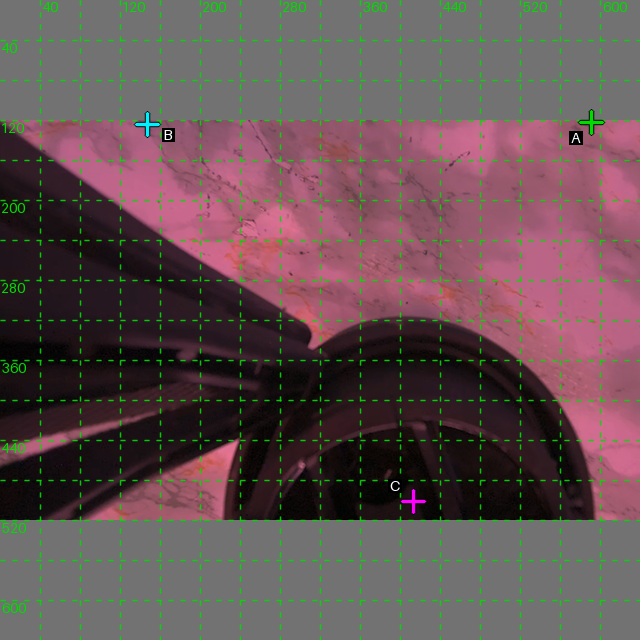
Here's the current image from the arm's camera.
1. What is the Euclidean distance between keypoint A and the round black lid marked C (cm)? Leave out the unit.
18.9
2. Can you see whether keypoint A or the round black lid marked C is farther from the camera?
keypoint A
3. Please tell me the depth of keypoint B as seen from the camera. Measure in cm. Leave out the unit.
22.2
